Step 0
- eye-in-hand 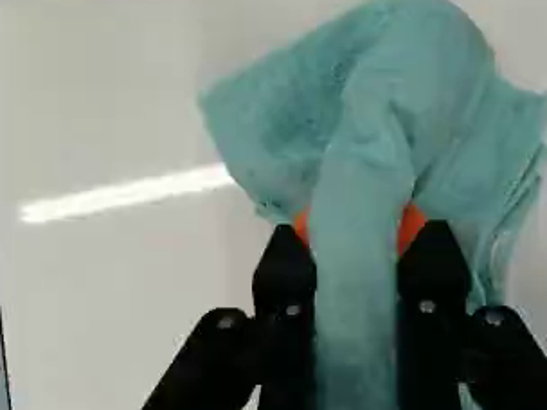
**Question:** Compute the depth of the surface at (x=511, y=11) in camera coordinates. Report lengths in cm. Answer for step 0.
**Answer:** Its depth is about 19.3 cm.

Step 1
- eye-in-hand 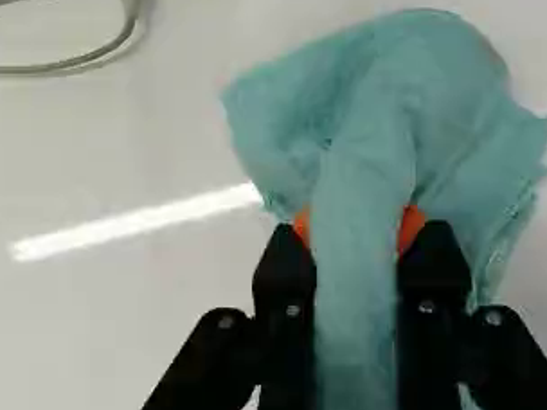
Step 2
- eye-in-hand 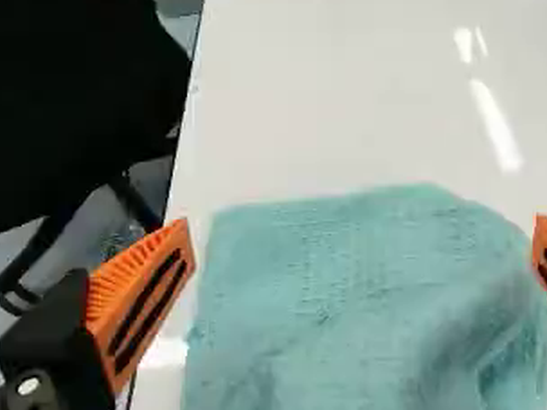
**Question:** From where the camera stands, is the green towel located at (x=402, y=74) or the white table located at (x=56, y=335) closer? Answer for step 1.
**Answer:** That would be the green towel.

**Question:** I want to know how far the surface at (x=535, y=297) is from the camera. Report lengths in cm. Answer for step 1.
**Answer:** Looks like 20.1 cm.

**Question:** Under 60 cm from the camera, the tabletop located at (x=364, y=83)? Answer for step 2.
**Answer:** yes

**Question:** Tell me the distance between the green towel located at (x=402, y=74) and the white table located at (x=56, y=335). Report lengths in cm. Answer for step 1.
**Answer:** About 22.1 cm apart.

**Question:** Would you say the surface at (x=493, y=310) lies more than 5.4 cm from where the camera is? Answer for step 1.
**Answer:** yes

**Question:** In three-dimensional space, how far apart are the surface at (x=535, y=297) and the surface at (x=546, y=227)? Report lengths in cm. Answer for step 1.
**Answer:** I get 3.5 cm.

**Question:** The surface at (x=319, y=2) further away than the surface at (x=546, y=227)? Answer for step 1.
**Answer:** yes

